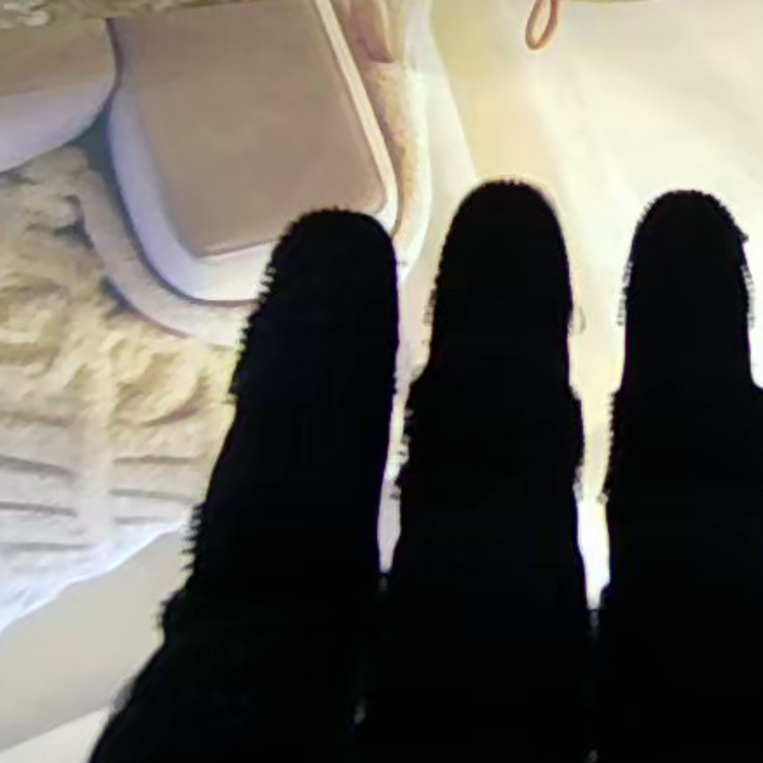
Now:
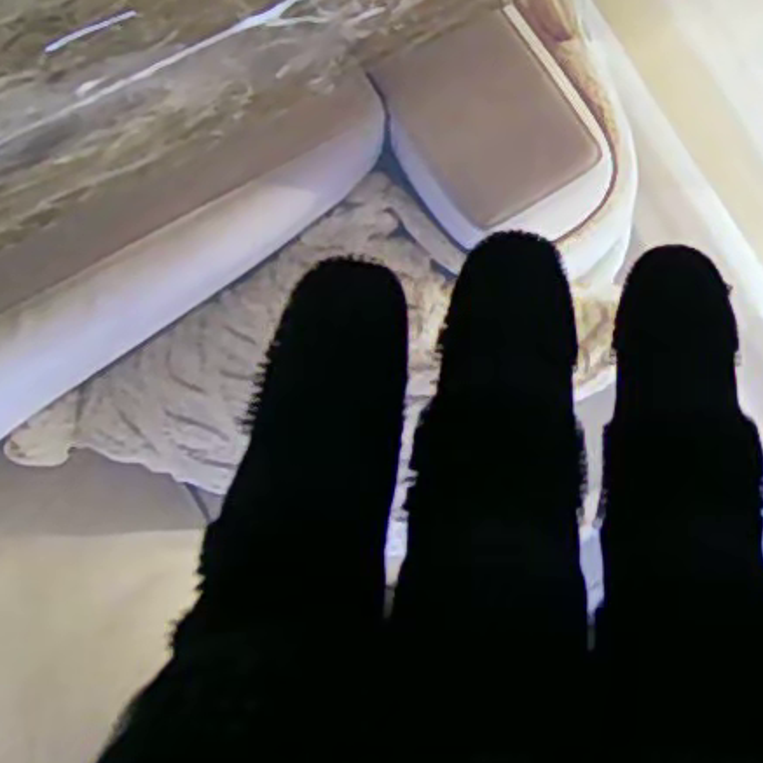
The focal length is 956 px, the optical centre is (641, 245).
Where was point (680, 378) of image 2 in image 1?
on the gripper
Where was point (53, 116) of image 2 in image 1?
out of view
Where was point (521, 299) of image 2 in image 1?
on the gripper
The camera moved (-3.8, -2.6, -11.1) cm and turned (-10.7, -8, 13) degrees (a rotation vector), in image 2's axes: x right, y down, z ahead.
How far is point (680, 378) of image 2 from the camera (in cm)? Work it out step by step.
Same point in image 1: it moves with the camera, so can't triangulate
Depth by eye ≈ 10.9 cm
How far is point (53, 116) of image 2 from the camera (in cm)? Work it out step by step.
Same point in image 1: out of view, so can't triangulate
Depth by eye ≈ 31.1 cm
